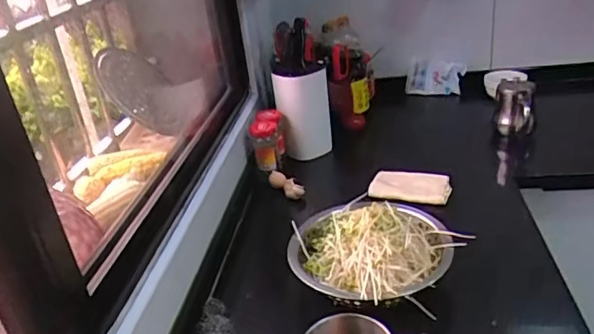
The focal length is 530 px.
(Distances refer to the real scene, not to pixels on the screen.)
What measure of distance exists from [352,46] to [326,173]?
407 millimetres

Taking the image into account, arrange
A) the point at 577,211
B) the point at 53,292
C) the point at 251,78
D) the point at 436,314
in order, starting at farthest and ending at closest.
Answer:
the point at 251,78 > the point at 577,211 > the point at 436,314 > the point at 53,292

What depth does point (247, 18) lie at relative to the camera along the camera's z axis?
1408 millimetres

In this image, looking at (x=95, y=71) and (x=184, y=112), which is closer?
(x=95, y=71)

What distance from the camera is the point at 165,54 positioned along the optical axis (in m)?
1.379

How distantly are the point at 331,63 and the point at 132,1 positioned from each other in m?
0.595

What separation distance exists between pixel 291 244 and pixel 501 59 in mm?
1066

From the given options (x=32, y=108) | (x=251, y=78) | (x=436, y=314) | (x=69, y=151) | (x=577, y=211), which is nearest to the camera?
(x=436, y=314)

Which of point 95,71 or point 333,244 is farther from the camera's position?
point 95,71

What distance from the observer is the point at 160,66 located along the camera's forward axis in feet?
4.557

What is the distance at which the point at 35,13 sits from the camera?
99.3 centimetres

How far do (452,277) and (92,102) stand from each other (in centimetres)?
84.9

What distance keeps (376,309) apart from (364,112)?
90.5 cm

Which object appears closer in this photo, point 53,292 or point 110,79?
point 53,292

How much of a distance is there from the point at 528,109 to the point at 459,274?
629 millimetres

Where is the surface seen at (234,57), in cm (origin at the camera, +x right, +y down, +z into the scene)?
(-16.7, -29.0, 140.3)

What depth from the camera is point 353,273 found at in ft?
2.737

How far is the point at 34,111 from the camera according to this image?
3.315 feet

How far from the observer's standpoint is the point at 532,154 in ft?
4.571

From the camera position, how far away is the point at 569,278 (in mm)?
1394

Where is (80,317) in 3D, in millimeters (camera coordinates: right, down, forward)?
(-238, 165, 581)

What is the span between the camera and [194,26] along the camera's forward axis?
1.323m

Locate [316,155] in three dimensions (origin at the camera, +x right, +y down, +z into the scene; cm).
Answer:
(5.3, -3.2, 142.2)
